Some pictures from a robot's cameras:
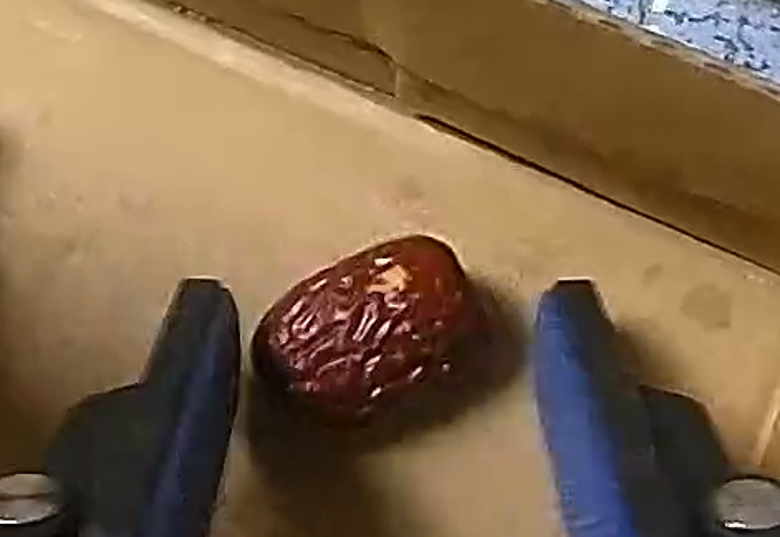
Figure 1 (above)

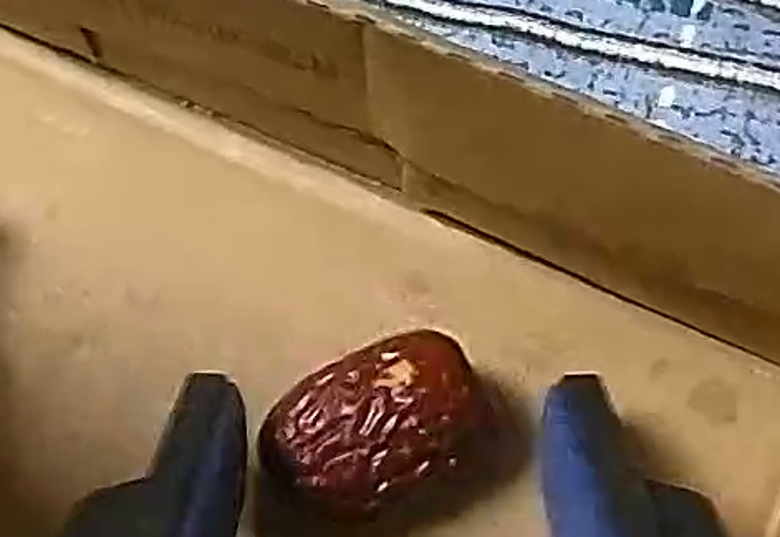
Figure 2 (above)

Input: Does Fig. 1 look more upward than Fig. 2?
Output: no
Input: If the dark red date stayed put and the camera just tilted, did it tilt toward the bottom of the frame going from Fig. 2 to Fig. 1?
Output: yes
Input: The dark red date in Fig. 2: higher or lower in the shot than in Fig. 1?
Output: lower
